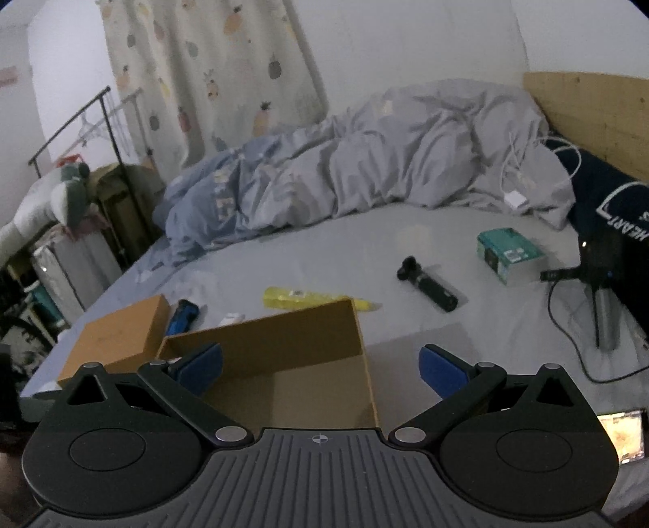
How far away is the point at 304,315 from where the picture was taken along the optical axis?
0.397 meters

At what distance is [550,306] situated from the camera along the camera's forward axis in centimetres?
39.8

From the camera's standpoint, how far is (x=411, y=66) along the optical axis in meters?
1.071

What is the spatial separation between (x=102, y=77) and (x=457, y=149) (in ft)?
6.515

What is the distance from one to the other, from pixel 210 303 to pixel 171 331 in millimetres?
136

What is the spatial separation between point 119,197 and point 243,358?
1.480 m

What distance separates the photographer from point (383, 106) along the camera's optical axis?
39.65 inches

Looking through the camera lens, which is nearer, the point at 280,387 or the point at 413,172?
the point at 280,387

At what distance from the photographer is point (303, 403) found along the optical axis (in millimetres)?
396

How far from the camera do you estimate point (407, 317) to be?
494 mm

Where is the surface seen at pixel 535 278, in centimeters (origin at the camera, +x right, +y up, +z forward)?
(39.2, -1.2, 45.7)

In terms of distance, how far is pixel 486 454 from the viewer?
0.142ft

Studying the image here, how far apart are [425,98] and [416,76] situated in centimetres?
30.4

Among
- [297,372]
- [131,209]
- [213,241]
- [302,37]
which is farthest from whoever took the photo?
[131,209]

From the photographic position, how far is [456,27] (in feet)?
3.023

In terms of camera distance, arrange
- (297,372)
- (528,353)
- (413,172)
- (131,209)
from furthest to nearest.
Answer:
(131,209), (413,172), (297,372), (528,353)

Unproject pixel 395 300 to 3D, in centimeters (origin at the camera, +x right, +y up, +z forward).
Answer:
(13.4, -5.1, 53.8)

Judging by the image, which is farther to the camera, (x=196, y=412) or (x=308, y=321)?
(x=308, y=321)

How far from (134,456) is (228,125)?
1567mm

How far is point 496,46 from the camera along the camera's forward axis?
92.2cm

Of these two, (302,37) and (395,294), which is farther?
(302,37)

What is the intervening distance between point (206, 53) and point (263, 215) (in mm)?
1019

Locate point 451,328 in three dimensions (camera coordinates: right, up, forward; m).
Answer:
(0.205, -0.088, 0.442)
